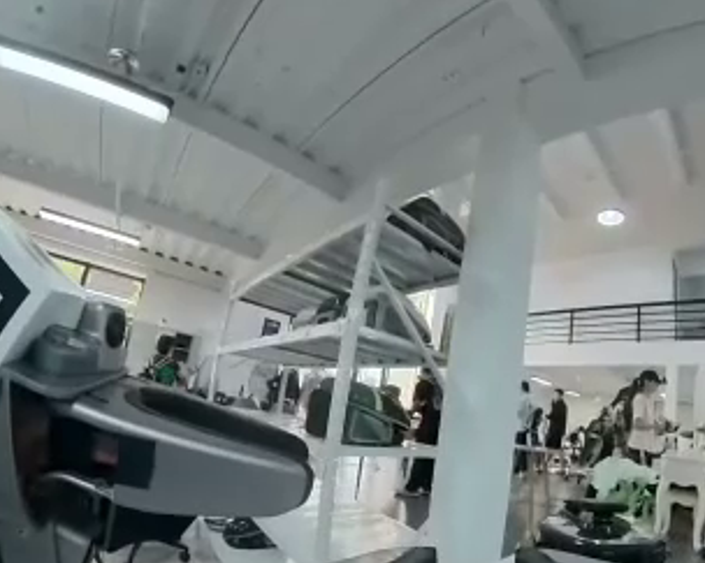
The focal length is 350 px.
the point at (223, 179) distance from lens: 3.415m.
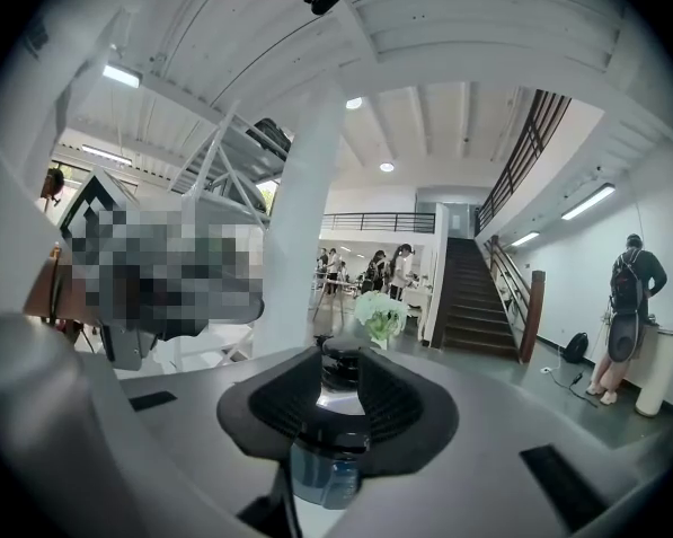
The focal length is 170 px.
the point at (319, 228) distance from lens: 1.108m.
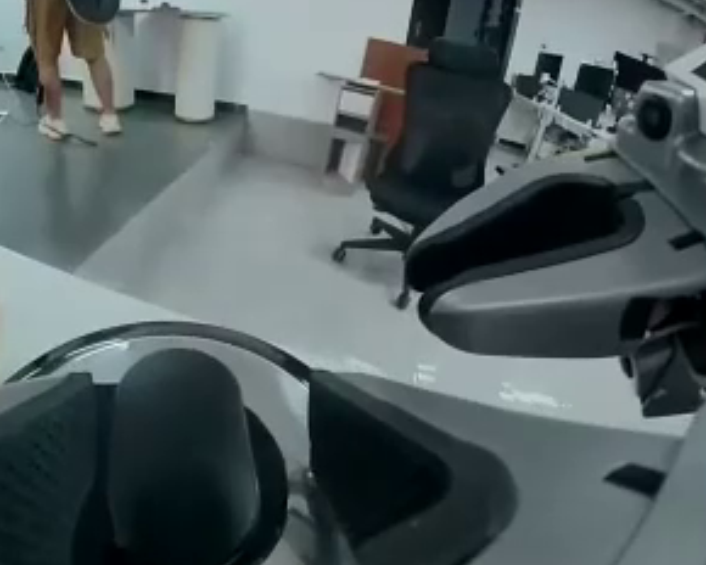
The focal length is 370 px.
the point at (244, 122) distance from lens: 2.420m.
